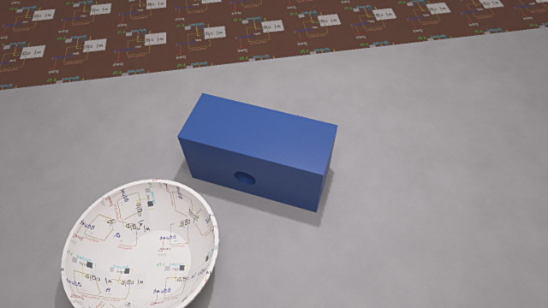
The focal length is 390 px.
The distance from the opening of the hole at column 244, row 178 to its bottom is 0.8 cm.
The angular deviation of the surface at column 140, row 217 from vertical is 40°.
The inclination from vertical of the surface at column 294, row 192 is 0°.
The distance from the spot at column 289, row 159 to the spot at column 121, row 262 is 22.9 cm.
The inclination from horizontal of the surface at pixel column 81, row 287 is 64°.
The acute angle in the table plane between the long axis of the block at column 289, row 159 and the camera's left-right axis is 18°.
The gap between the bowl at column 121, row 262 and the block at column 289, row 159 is 4.1 cm.
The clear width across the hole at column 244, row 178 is 2.8 cm.
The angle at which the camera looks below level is 56°.
